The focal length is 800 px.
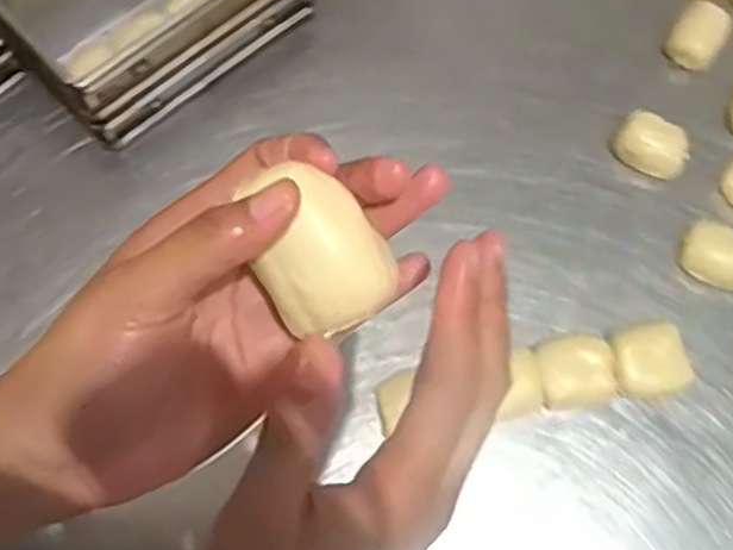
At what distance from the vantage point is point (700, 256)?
60.6 cm

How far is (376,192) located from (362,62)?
46.7cm

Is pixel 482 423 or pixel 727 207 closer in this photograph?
pixel 482 423

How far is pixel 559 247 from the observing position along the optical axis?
2.045 ft

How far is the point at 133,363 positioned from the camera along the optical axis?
23.9 centimetres

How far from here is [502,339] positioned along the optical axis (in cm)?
26.3

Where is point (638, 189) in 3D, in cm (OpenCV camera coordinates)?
(22.4, -7.0, 64.8)

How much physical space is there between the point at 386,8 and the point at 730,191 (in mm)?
334

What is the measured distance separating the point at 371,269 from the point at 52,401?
0.104 metres

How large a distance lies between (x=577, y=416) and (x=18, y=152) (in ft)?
1.566

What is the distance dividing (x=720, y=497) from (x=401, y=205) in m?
0.417

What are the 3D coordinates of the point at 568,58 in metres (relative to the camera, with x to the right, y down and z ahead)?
(0.182, -0.194, 0.708)

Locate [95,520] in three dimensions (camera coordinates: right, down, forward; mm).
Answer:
(-177, 162, 544)

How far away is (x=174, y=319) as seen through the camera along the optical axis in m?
0.239

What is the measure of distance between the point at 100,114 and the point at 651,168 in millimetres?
425

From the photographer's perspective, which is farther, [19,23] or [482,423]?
[19,23]

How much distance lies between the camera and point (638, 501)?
0.571 metres

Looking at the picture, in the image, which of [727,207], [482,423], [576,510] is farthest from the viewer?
[727,207]

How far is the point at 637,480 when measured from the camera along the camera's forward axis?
22.61 inches

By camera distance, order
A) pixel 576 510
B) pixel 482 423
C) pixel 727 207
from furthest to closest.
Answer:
pixel 727 207, pixel 576 510, pixel 482 423

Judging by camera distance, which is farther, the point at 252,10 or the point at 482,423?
the point at 252,10

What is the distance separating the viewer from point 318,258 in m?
0.254

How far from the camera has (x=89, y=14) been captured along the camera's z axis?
0.636 metres
